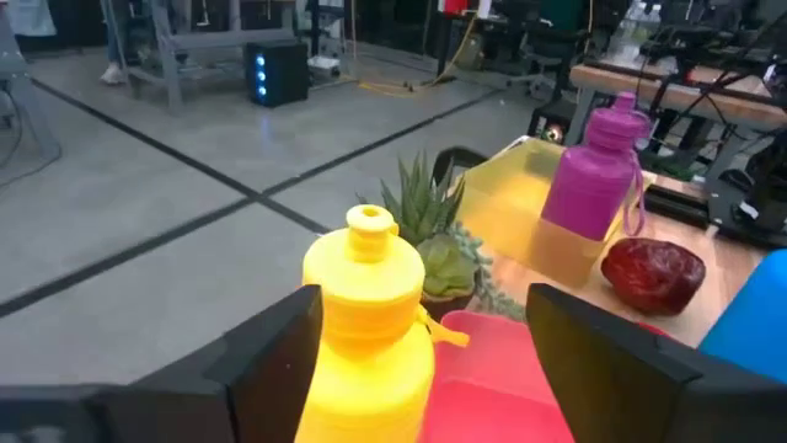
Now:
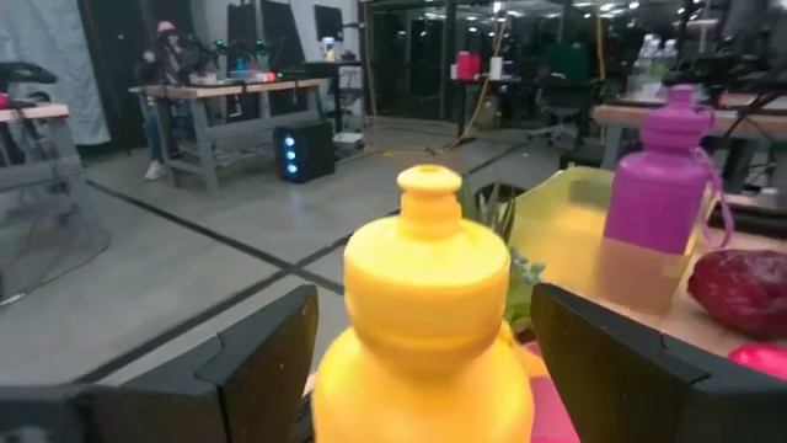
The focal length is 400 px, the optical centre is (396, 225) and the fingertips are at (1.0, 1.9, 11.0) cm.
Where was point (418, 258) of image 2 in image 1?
[357, 275]
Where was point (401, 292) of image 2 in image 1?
[343, 302]
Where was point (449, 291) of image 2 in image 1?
[377, 304]
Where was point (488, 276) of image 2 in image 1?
[406, 295]
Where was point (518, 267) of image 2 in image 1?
[458, 242]
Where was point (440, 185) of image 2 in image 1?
[378, 226]
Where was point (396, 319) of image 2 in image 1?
[340, 319]
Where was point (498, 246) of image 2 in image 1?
[419, 270]
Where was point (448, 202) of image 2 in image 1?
[382, 237]
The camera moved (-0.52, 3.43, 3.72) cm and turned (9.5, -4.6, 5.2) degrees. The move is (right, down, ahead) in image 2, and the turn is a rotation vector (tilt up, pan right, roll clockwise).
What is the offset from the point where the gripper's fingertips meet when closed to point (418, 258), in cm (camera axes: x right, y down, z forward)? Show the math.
Same point in image 1: (357, 275)
Lens distortion: small
Without the rotation = (357, 275) rotated by (-9.5, 4.6, -5.2) degrees = (396, 346)
Parallax in y = 346 - 258 = 88 px
Pixels from centre = 346 - 225 = 121 px
Depth = (focal length * move down - pixels from centre * move ahead) / parallax = (400 * 3.43 - 121 * 3.72) / 88 = (1372 - 450.12) / 88 = 921.88 / 88 = 10.5 cm
Right of the camera = (x - centre x) * depth / focal length = (418 - 396) * 10.5 / 400 = 0.6 cm
Down from the camera = (y - centre y) * depth / focal length = (258 - 225) * 10.5 / 400 = 0.9 cm
Offset = (right, down, depth) - fingertips = (0.6, 0.9, 10.5) - (1.0, 1.9, 11.0) = (-0.4, -1.0, -0.5) cm
If I closed now, would that point be between the fingertips? maybe
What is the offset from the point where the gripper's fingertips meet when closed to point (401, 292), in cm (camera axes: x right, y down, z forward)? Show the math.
Same point in image 1: (343, 302)
Lens distortion: small
Without the rotation = (343, 302) rotated by (-9.5, 4.6, -5.2) degrees = (384, 376)
Parallax in y = 376 - 292 = 84 px
Pixels from centre = 376 - 225 = 151 px
Depth = (focal length * move down - pixels from centre * move ahead) / parallax = (400 * 3.43 - 151 * 3.72) / 84 = (1372 - 561.72) / 84 = 810.28 / 84 = 9.6 cm
Right of the camera = (x - centre x) * depth / focal length = (401 - 396) * 9.6 / 400 = 0.1 cm
Down from the camera = (y - centre y) * depth / focal length = (292 - 225) * 9.6 / 400 = 1.6 cm
Offset = (right, down, depth) - fingertips = (0.1, 1.6, 9.6) - (1.0, 1.9, 11.0) = (-0.9, -0.3, -1.4) cm
If I closed now, would that point be between the fingertips? yes
